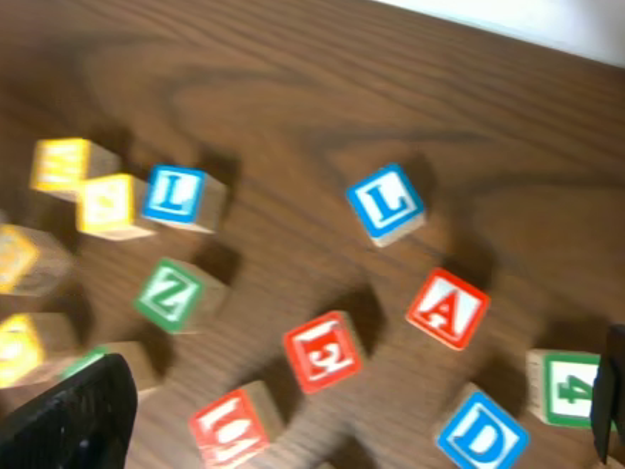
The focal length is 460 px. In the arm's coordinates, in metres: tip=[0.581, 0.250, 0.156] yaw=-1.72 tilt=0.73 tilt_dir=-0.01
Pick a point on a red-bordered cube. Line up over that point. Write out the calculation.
Red-bordered cube: pixel (450, 303)
Going straight down, the gripper lands at: (387, 361)
Gap right in the image ≈ 0.032 m
Gap up in the image ≈ 0.027 m
Image right, in the arm's axes = (cos(yaw), sin(yaw)) = (cos(-1.72), sin(-1.72)) = (-0.149, -0.989)
Image up, in the arm's axes = (-sin(yaw), cos(yaw)) = (0.989, -0.149)
Move = gap right × image right + gap up × image up = 0.032 × (-0.149, -0.989) + 0.027 × (0.989, -0.149) = (0.022, -0.036) m
Goal = tip + move = (0.581, 0.250) + (0.022, -0.036) = (0.603, 0.214) m
Distance to move = √(0.022² + (-0.036)²) = 0.042 m
Lined up to begin with (within 0.02 m)? 0.042 ≥ 0.02, so no
